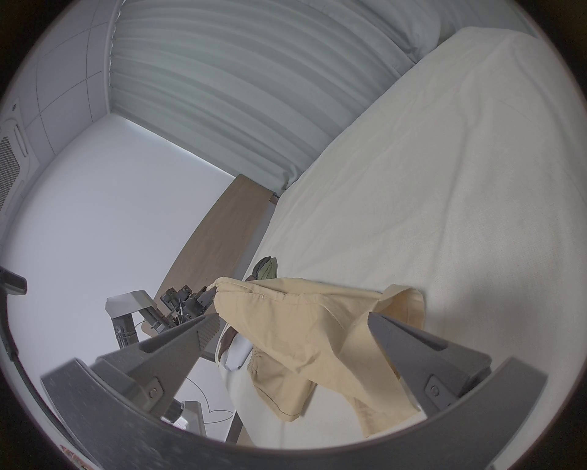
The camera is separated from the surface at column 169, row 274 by 87 centimetres.
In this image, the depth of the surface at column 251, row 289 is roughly 31 centimetres.
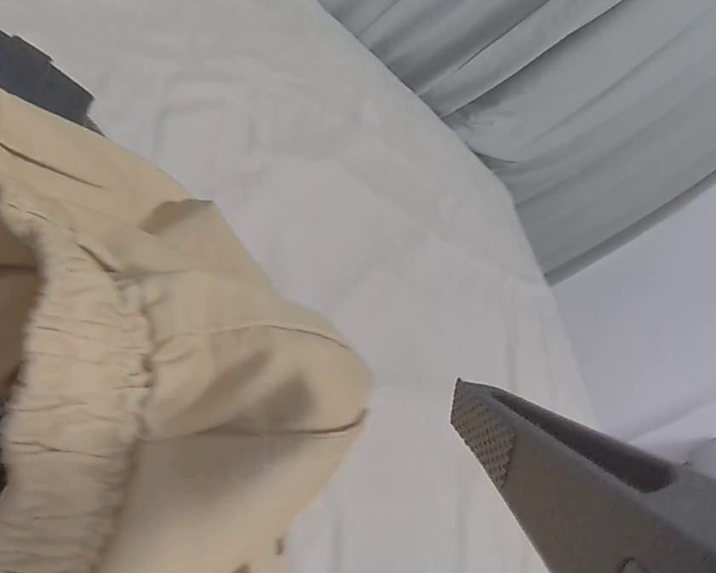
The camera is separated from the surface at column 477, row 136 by 145 centimetres.
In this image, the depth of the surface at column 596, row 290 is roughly 215 centimetres.
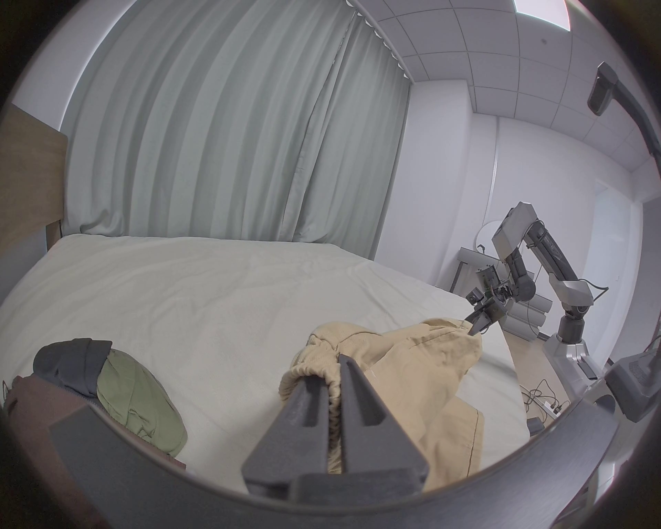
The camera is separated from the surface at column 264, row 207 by 117 centimetres.
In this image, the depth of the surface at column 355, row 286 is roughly 74 centimetres.
